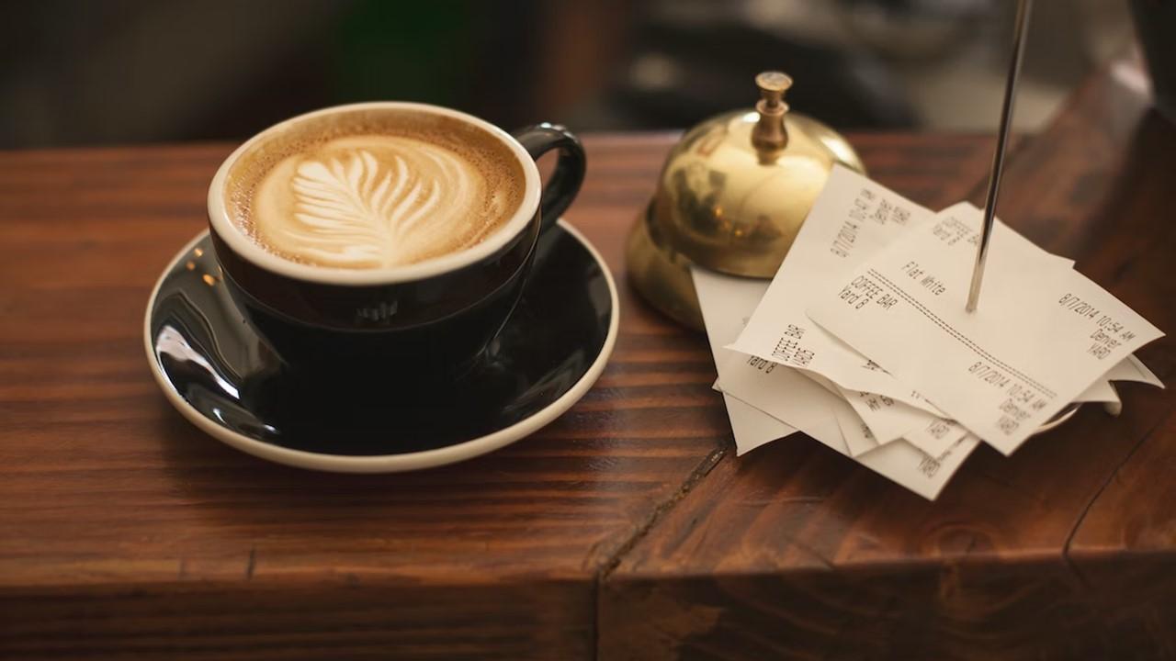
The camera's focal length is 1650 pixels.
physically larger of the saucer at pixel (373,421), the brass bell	saucer
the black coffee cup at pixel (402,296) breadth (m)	0.108
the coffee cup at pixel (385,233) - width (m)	0.116
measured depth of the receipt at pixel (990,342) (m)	0.525
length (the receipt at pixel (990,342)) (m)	0.107
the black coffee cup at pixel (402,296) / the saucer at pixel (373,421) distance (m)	0.046
